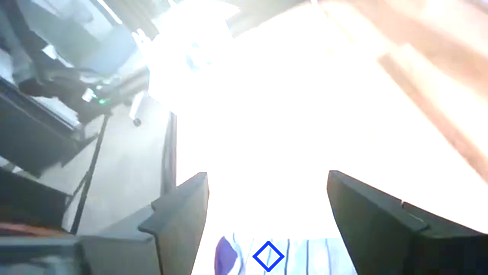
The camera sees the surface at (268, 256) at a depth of 24 centimeters.
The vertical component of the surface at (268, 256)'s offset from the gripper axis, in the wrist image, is 13 centimeters down.
